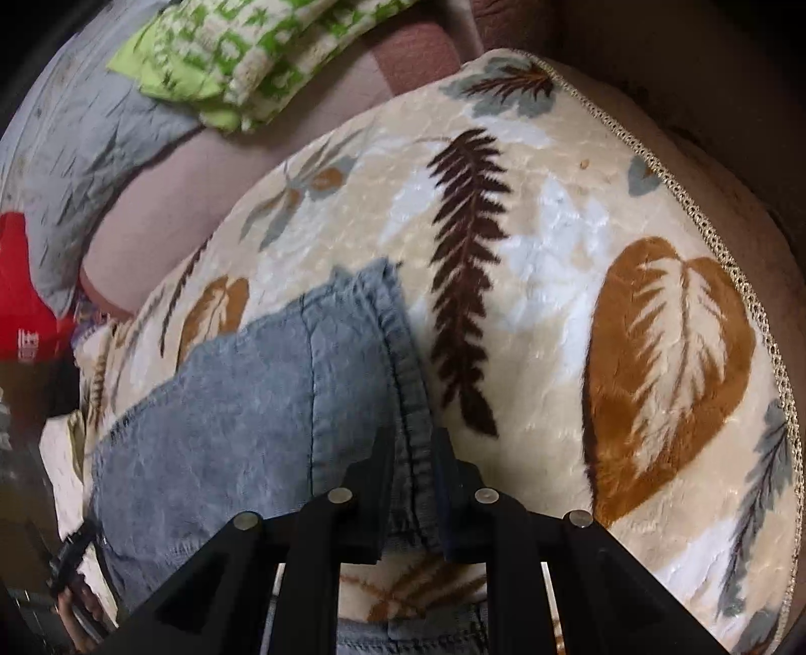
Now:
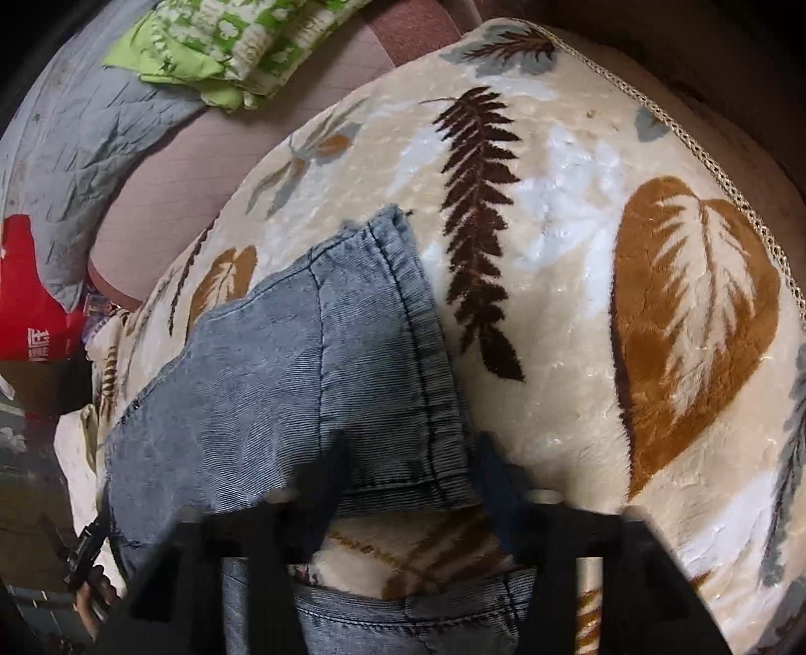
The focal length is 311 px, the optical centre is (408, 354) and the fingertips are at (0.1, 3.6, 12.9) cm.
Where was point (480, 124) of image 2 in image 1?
[474, 171]
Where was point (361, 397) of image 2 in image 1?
[350, 447]
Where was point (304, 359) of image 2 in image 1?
[296, 404]
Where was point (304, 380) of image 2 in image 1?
[296, 426]
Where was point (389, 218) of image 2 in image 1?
[379, 274]
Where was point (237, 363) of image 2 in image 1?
[230, 399]
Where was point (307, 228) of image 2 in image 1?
[299, 268]
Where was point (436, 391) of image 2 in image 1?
[419, 445]
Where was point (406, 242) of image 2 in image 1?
[395, 297]
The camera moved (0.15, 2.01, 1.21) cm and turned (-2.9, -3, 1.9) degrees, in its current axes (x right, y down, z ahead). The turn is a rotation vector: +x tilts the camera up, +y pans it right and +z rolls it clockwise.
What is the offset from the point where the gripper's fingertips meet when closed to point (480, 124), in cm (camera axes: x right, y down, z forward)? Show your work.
In image 1: (474, 171)
Lens distortion: too large to triangulate
Depth: about 17.0 cm
Right of the camera: about 5.1 cm
Down from the camera: about -16.2 cm
From the fingertips = (right, down, depth) - fingertips = (5.1, -16.2, 17.0) - (0.1, 3.6, 12.9) = (5.0, -19.8, 4.1) cm
Between the fingers? no
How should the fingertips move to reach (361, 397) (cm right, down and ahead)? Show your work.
In image 1: (350, 447)
Lens distortion: too large to triangulate
Depth: about 14.7 cm
Right of the camera = (x - centre x) * depth / focal length = (361 - 408) * 14.7 / 311 = -2.2 cm
Down from the camera = (y - centre y) * depth / focal length = (397 - 354) * 14.7 / 311 = 2.0 cm
From the fingertips = (right, down, depth) - fingertips = (-2.2, 2.0, 14.7) - (0.1, 3.6, 12.9) = (-2.3, -1.6, 1.8) cm
Between the fingers? no
